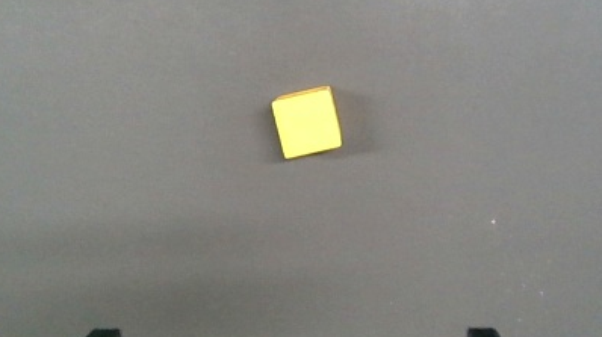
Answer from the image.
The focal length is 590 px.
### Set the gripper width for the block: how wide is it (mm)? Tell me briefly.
I'd estimate 50 mm.

